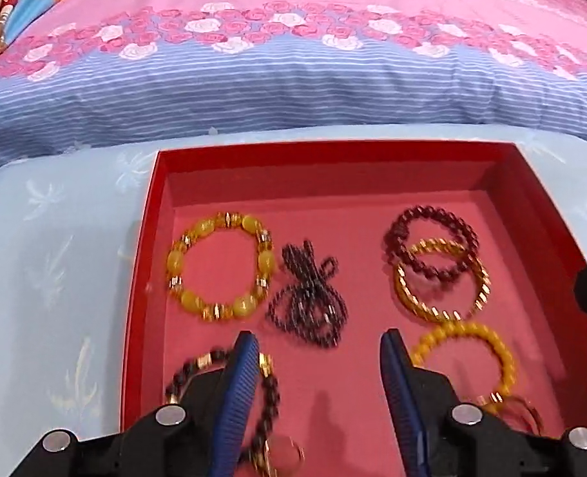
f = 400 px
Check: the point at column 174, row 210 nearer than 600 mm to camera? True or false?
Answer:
true
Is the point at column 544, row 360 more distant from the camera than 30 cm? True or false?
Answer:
false
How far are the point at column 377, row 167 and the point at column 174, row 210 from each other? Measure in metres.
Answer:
0.136
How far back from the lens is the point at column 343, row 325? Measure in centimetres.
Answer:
21.2
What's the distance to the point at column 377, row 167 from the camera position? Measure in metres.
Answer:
0.251
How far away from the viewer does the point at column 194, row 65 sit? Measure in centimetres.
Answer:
31.6
